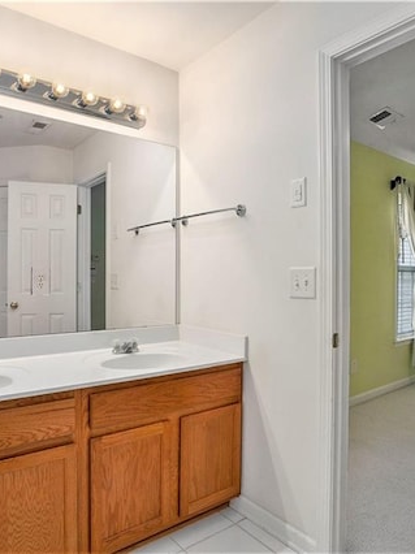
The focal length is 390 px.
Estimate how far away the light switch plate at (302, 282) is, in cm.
164.4
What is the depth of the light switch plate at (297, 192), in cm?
165.9
